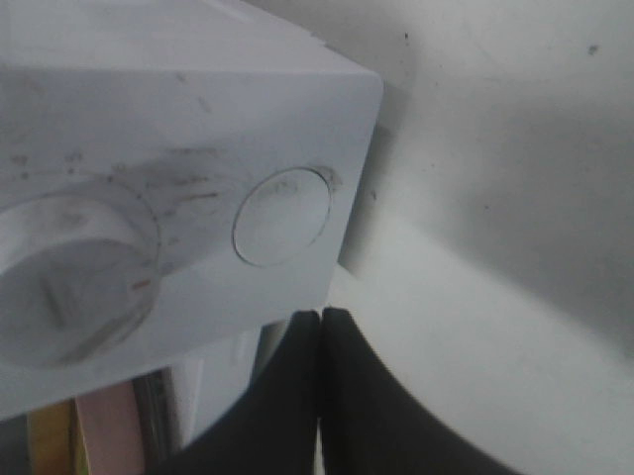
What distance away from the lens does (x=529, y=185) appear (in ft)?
0.45

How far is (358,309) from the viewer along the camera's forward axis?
8.00 inches

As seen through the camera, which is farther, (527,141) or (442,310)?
(442,310)

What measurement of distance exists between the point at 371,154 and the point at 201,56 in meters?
0.08

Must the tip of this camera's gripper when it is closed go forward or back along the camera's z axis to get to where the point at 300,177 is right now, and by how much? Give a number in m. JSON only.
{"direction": "forward", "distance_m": 0.026}

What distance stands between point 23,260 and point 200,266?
0.174 ft

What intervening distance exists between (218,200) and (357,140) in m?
0.05

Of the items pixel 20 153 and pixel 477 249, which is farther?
pixel 477 249

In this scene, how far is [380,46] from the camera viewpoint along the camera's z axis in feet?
0.56

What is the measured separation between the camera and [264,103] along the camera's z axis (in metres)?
0.13

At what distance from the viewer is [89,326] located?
0.11 metres

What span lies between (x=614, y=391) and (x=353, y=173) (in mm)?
92

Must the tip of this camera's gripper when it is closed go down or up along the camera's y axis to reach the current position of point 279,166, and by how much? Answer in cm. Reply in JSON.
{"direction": "up", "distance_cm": 4.6}

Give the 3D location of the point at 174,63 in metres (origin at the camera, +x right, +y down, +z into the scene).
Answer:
(-0.032, -0.035, 0.111)

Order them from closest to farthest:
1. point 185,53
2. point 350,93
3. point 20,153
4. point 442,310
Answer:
point 20,153, point 185,53, point 350,93, point 442,310

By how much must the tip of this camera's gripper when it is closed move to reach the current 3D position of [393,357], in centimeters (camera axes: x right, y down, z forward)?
(2.9, 2.2, 7.0)

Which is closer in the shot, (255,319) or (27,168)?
(27,168)

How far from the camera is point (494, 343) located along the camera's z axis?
15.3 centimetres

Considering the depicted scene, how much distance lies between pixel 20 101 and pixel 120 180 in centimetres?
2.6

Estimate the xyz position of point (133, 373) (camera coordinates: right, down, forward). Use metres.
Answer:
(-0.055, 0.047, 0.151)

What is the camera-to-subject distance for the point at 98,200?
0.363 feet

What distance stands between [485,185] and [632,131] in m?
0.04

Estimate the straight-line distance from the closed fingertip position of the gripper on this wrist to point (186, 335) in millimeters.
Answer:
53

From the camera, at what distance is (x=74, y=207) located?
0.342ft

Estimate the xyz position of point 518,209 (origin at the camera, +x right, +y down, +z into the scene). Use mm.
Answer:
(57, -3, 139)

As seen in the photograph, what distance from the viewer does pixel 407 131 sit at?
0.17 m

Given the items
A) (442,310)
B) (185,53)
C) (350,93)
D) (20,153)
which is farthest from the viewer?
(442,310)
